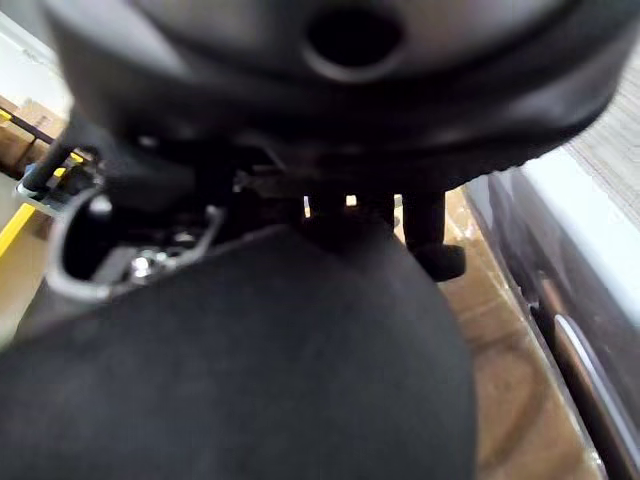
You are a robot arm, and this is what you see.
what's the real distance point (417, 321) to point (112, 366)
Round it. Answer: 5 centimeters.
Tell me the distance from the camera to point (510, 426). Round it. Answer: 10 centimeters.
the depth at point (191, 393)? Round it. Answer: 4 centimeters.
how about point (417, 321), is it farther than 20 centimeters from the camera
Answer yes or no. Answer: No.
Which object has the greater depth, point (289, 257) or point (606, 328)? Answer: Point (606, 328).
distance camera point (112, 366)
Round it. Answer: 4 centimeters.
Depth of point (400, 171) from the viewer? Round it. Answer: 6 centimeters.
Please compute the straight-line distance between point (510, 426) and point (289, 257). Round it. Answer: 10 centimeters.
